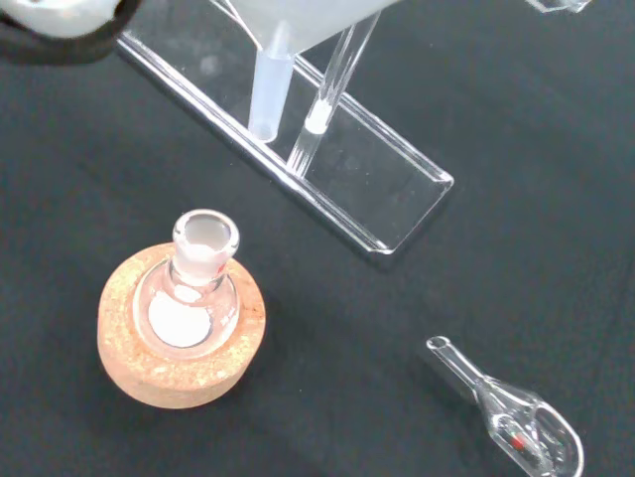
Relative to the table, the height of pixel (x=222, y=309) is 4 centimetres.
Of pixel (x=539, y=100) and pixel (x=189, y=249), pixel (x=539, y=100) is lower.
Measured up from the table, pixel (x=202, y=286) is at 6 centimetres.
